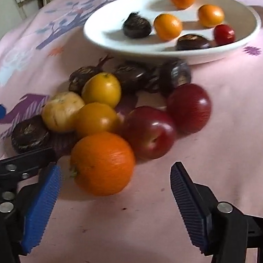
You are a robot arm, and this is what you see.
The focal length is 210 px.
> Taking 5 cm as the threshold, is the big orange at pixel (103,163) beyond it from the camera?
yes
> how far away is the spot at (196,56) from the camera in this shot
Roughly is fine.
Roughly 19 cm from the viewpoint.
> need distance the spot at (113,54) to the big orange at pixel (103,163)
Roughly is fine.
That's roughly 14 cm.
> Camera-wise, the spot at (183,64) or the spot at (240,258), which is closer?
The spot at (240,258), it seems.
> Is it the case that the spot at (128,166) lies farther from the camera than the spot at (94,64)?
no
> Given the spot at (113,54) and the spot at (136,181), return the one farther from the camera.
The spot at (113,54) is further.
